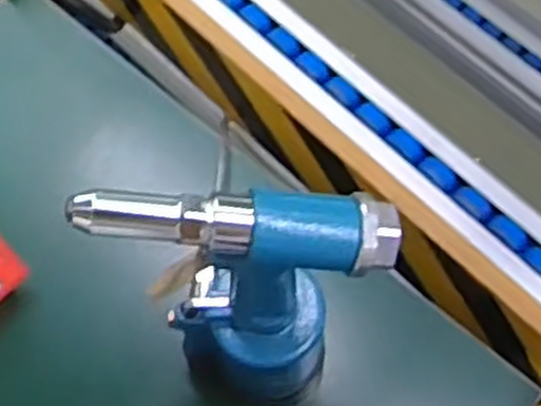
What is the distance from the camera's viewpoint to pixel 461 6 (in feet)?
4.432

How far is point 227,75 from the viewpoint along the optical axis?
76.9cm

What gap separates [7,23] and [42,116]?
10.0 centimetres

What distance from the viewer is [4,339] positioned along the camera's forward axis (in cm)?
68.3

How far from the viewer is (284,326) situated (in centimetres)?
53.5

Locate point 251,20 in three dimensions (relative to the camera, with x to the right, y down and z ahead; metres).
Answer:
(-0.018, -0.178, 0.798)

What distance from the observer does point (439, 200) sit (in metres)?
0.681

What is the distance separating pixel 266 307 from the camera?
1.667 ft

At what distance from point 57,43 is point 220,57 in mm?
172

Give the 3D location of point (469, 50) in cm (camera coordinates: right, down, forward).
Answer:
(32.3, -24.8, 133.1)

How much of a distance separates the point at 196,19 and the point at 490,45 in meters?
0.677

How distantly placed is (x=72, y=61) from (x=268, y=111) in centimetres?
21.0

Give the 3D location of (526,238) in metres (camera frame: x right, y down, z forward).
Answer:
(0.212, 0.030, 0.679)

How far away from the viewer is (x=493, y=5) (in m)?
1.313

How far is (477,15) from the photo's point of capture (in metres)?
1.338

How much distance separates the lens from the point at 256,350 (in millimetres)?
534

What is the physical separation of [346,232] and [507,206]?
1.030 feet
